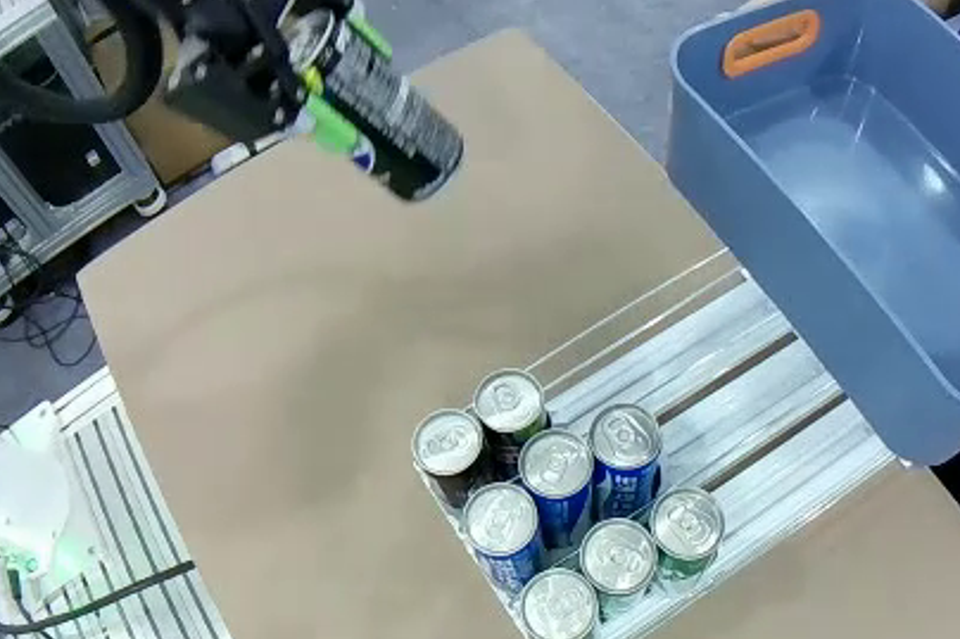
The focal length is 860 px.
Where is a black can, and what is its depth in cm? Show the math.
Position in the image: (447, 440)
Endpoints: (428, 477), (481, 429)
Apparent span = sqrt((481 - 428)^2 + (477 - 429)^2) = 72 px
Real span: about 5.2 cm
Depth = focal length * real span / apparent span = 860 * 5.2 / 72 = 62.1 cm
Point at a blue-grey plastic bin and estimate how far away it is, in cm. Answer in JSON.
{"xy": [923, 224], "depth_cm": 54.3}
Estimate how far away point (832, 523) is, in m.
0.72
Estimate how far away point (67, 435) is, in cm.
91.6
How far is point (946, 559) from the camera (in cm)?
70.3
